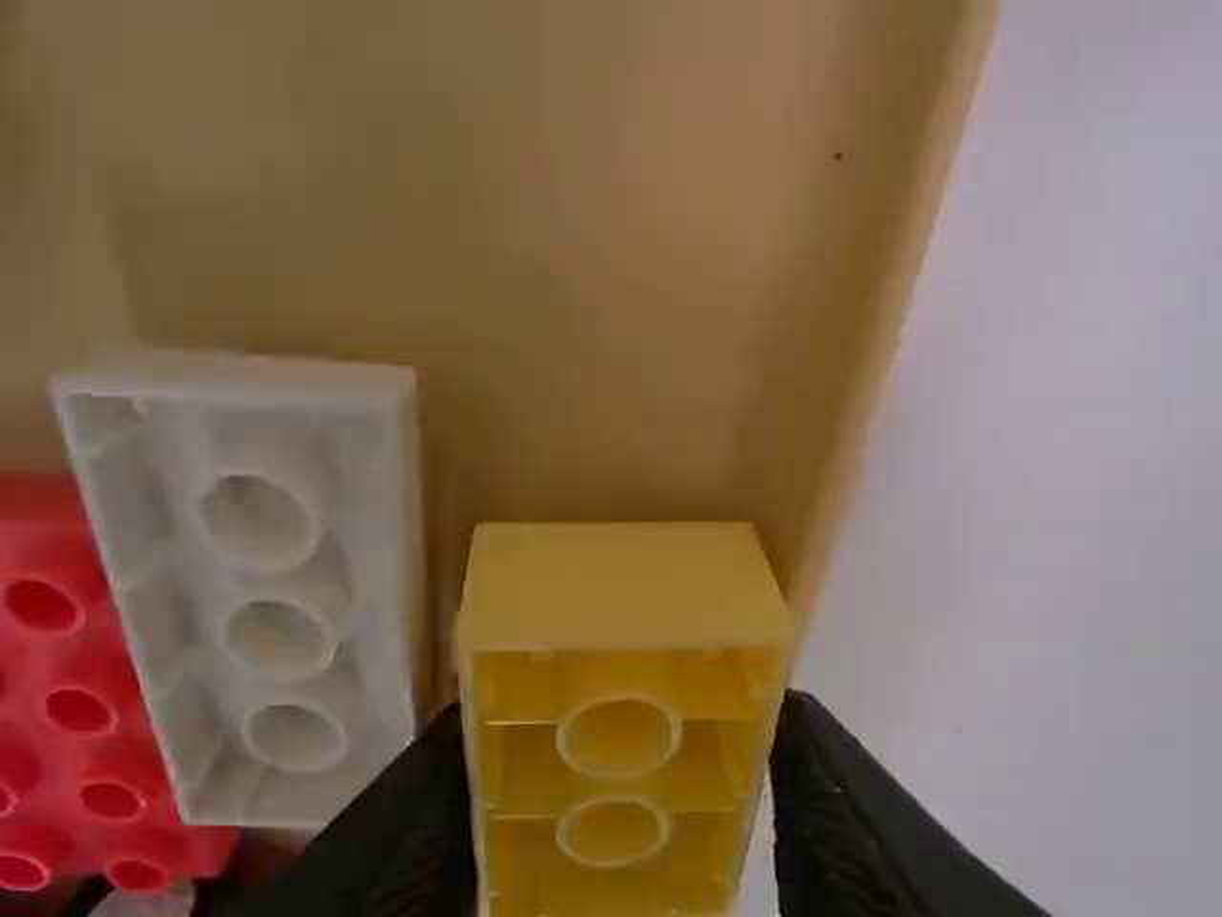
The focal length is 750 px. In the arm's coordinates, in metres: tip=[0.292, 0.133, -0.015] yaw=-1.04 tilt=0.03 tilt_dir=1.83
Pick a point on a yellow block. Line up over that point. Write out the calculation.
Yellow block: pixel (631, 591)
Spot straight below the gripper: (631, 736)
Gap right in the picture ≈ 0.001 m
Gap up in the picture ≈ 0.030 m
Picture right, in the arm's axes = (cos(yaw), sin(yaw)) = (cos(-1.04), sin(-1.04)) = (0.506, -0.862)
Picture up, in the arm's axes = (-sin(yaw), cos(yaw)) = (0.862, 0.506)
Move = gap right · picture right + gap up · picture up = 0.001 · (0.506, -0.862) + 0.030 · (0.862, 0.506) = (0.026, 0.014) m
New position = tip + move = (0.292, 0.133) + (0.026, 0.014) = (0.318, 0.147) m
Distance to move = √(0.026² + 0.014²) = 0.030 m
Lined up already (within 0.02 m)? 0.030 ≥ 0.02, so no
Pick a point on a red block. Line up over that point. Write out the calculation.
Red block: pixel (75, 660)
Spot straight below the gripper: (631, 736)
Gap right in the picture ≈ -0.064 m
Gap up in the picture ≈ 0.015 m
Picture right, in the arm's axes = (cos(yaw), sin(yaw)) = (cos(-1.04), sin(-1.04)) = (0.506, -0.862)
Picture up, in the arm's axes = (-sin(yaw), cos(yaw)) = (0.862, 0.506)
Move = gap right · picture right + gap up · picture up = -0.064 · (0.506, -0.862) + 0.015 · (0.862, 0.506) = (-0.019, 0.063) m
New position = tip + move = (0.292, 0.133) + (-0.019, 0.063) = (0.273, 0.196) m
Distance to move = √((-0.019)² + 0.063²) = 0.066 m
Lined up already (within 0.02 m)? 0.066 ≥ 0.02, so no
